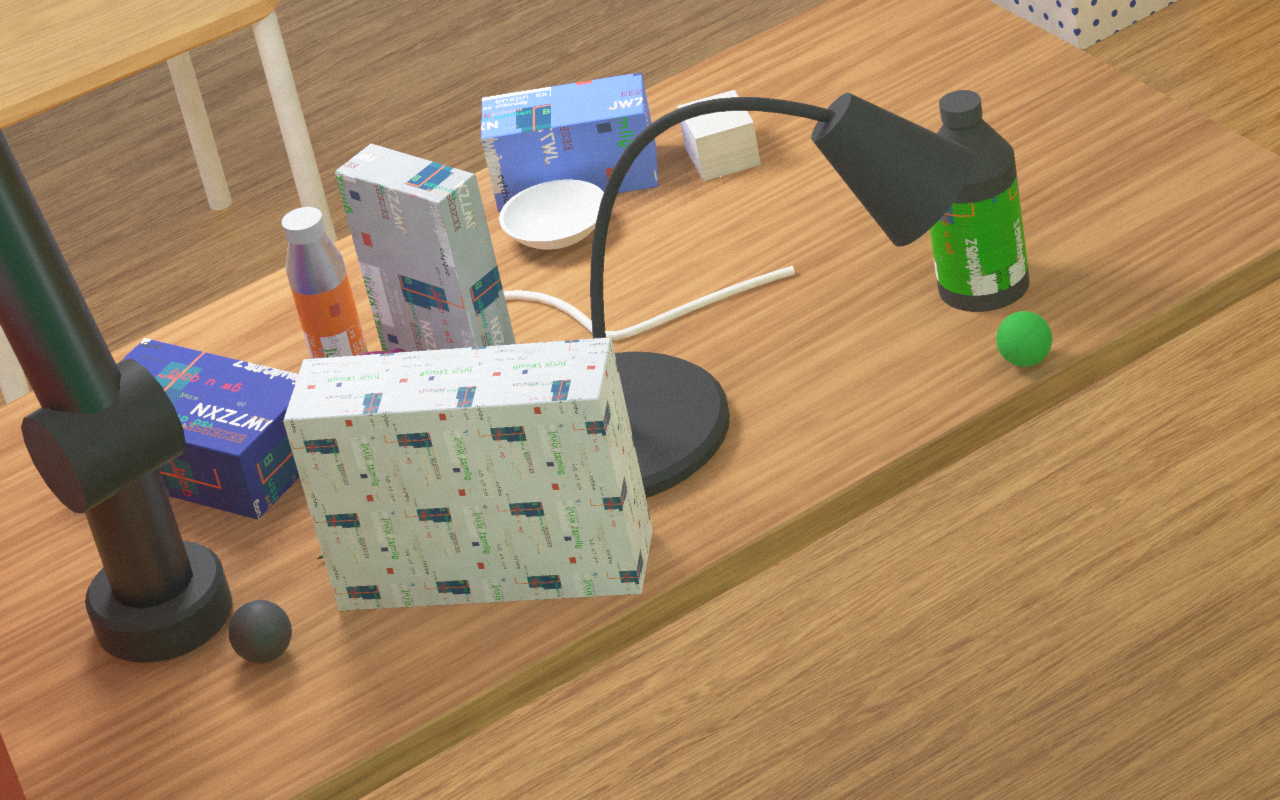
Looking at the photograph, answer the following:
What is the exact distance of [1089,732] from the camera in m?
3.00

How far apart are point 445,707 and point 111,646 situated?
25.2 cm

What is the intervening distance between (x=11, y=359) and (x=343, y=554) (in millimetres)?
1379

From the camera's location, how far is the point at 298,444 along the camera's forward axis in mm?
2158

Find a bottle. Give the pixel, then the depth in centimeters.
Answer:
[321,288], 241.9 centimeters

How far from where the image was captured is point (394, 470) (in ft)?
7.09

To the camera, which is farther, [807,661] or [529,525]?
[807,661]

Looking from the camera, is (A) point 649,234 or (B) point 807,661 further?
(B) point 807,661

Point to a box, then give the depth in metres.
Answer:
(424,252), 2.318 metres

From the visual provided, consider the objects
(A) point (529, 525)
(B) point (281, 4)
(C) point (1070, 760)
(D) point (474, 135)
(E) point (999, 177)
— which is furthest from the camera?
(B) point (281, 4)

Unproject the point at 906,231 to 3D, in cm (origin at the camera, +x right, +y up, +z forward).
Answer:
(17.6, 11.1, 215.6)

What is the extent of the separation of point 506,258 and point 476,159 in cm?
144.2

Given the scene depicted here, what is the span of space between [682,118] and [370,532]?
13.69 inches

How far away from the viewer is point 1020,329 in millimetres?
2309

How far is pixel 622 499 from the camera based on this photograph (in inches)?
85.05

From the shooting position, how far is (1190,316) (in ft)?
7.80

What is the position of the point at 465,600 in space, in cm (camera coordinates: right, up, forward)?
(-11.9, -13.7, 222.4)

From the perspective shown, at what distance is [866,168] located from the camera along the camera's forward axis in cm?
214.2

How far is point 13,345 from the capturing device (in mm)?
2135
